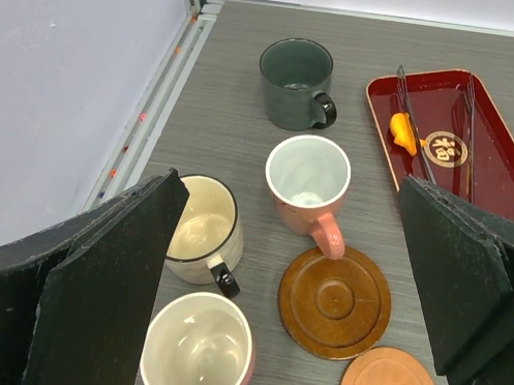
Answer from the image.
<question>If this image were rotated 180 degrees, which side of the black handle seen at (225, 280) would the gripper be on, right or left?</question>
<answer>left</answer>
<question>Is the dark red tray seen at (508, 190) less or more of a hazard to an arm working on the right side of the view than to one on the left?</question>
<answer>more</answer>
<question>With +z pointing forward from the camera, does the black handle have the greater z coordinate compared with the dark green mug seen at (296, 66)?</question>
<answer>no</answer>
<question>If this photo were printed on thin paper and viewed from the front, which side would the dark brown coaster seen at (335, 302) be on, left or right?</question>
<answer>right</answer>
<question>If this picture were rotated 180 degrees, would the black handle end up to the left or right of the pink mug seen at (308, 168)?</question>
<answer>right</answer>
